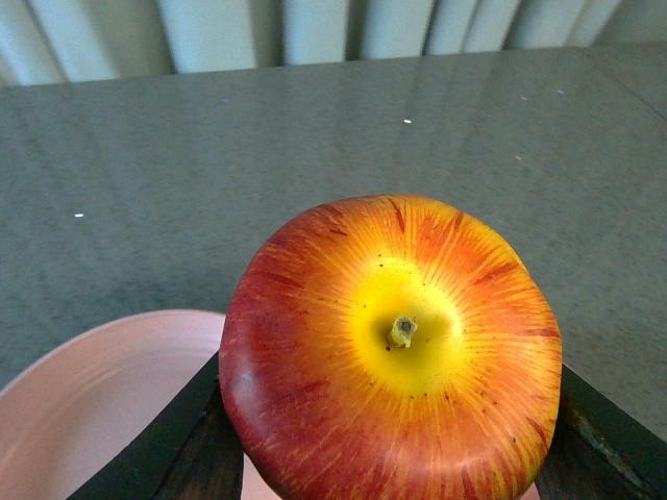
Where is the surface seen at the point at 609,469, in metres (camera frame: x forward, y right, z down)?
(0.065, 0.043, 0.034)

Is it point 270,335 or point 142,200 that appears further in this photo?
point 142,200

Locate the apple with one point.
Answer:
(392, 349)

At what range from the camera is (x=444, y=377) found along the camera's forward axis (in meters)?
0.070

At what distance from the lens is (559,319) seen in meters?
0.314

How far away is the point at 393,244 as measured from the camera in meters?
0.079

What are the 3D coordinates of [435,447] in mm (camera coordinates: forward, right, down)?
(65, 16, 30)

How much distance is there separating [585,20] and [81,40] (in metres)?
0.637

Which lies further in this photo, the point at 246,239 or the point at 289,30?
the point at 289,30

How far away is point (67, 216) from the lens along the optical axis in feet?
1.087

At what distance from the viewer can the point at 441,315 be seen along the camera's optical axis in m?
0.075

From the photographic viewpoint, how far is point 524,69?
0.547 metres

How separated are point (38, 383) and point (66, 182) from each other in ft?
0.648

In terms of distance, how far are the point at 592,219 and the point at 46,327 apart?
45.1cm

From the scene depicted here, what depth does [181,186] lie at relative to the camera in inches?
14.27

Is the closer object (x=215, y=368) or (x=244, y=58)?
(x=215, y=368)

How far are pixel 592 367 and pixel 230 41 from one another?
0.461 m

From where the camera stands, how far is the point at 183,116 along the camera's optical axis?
42.3 cm
